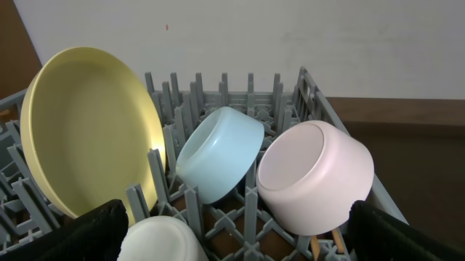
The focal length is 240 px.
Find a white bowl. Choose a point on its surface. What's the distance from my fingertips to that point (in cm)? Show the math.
Where the fingertips would meet: pixel (231, 214), depth ≈ 9.5 cm
White bowl: pixel (315, 174), depth ≈ 19.3 cm
Ahead = object depth - fingertip depth = 19.3 - 9.5 = 9.8 cm
Right of the fingertips ≈ 6.8 cm
Down from the fingertips ≈ 0.2 cm
Total distance = sqrt(ahead^2 + right^2 + down^2) = sqrt(9.8^2 + 6.8^2 + 0.2^2) = 11.9 cm
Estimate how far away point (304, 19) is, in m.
0.518
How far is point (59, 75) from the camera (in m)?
0.199
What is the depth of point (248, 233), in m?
0.226
